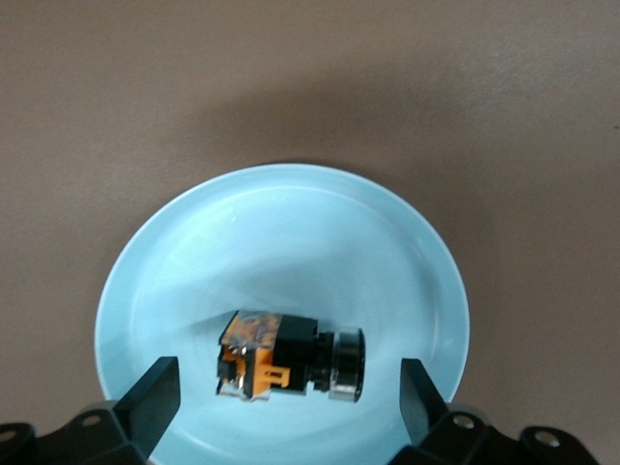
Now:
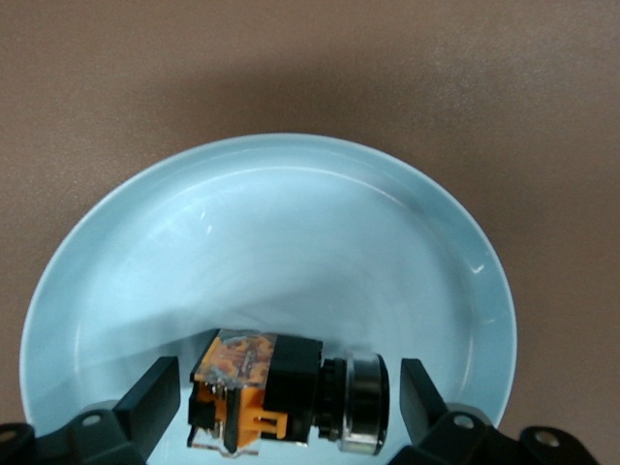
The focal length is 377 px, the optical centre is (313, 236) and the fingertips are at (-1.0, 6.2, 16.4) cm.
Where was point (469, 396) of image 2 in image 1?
[436, 364]
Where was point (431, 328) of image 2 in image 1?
[404, 310]
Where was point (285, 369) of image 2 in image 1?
[288, 338]
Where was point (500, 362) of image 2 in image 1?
[457, 337]
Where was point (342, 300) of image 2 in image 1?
[333, 288]
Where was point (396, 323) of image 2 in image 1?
[375, 305]
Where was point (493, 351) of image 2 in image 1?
[452, 329]
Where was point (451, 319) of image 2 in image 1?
[419, 304]
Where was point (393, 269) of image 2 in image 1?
[373, 264]
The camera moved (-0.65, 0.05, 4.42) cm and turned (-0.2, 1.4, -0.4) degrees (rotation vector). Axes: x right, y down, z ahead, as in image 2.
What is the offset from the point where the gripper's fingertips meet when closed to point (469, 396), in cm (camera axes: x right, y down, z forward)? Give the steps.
Match in image 1: (436, 364)
Lens distortion: small
With the camera's turn undone = (436, 364) rotated by (0.2, -1.4, 0.4) degrees = (425, 362)
Shift in x = 425 - 469 = -44 px
Pixels from centre = 425 - 313 = 112 px
Depth = (focal length × move right - pixels from centre × move ahead) / shift = (377 × (-0.65) - 112 × 4.42) / (-44) = (-245.05 - 495.04) / (-44) = -740.09 / (-44) = 16.8 cm
Right of the camera = (x - centre x) × depth / focal length = (469 - 313) × 16.8 / 377 = 7.0 cm
Down from the camera = (y - centre y) × depth / focal length = (396 - 236) × 16.8 / 377 = 7.1 cm
Offset = (right, down, depth) - fingertips = (7.0, 7.1, 16.8) - (-1.0, 6.2, 16.4) = (8.0, 0.9, 0.4) cm
If I closed now, would that point be between the fingertips? no
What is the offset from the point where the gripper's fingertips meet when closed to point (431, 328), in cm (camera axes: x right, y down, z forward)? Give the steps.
Match in image 1: (404, 310)
Lens distortion: small
With the camera's turn undone = (404, 310) rotated by (0.2, -1.4, 0.4) degrees = (394, 309)
Shift in x = 394 - 431 = -37 px
Pixels from centre = 394 - 313 = 81 px
Depth = (focal length × move right - pixels from centre × move ahead) / shift = (377 × (-0.65) - 81 × 4.42) / (-37) = (-245.05 - 358.02) / (-37) = -603.07 / (-37) = 16.3 cm
Right of the camera = (x - centre x) × depth / focal length = (431 - 313) × 16.3 / 377 = 5.1 cm
Down from the camera = (y - centre y) × depth / focal length = (328 - 236) × 16.3 / 377 = 4.0 cm
Offset = (right, down, depth) - fingertips = (5.1, 4.0, 16.3) - (-1.0, 6.2, 16.4) = (6.1, -2.2, -0.1) cm
If I closed now, would that point be between the fingertips? no
